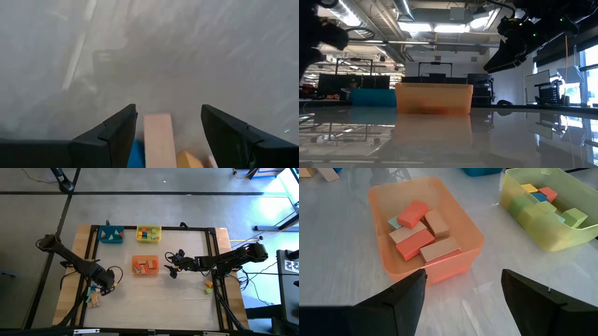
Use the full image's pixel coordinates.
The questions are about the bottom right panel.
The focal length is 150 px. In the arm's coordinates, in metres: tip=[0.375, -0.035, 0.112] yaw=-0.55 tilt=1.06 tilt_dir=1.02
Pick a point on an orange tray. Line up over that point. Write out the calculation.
Orange tray: pixel (384, 256)
Going straight down, the gripper lands at: (455, 322)
Gap right in the image ≈ -0.084 m
Gap up in the image ≈ 0.051 m
Image right, in the arm's axes = (cos(yaw), sin(yaw)) = (cos(-0.55), sin(-0.55)) = (0.853, -0.523)
Image up, in the arm's axes = (-sin(yaw), cos(yaw)) = (0.523, 0.853)
Move = gap right · image right + gap up · image up = -0.084 · (0.853, -0.523) + 0.051 · (0.523, 0.853) = (-0.045, 0.087) m
Target = tip + move = (0.375, -0.035) + (-0.045, 0.087) = (0.330, 0.052) m
Distance to move = √((-0.045)² + 0.087²) = 0.098 m
Lined up before moving (within 0.02 m)? 0.098 ≥ 0.02, so no
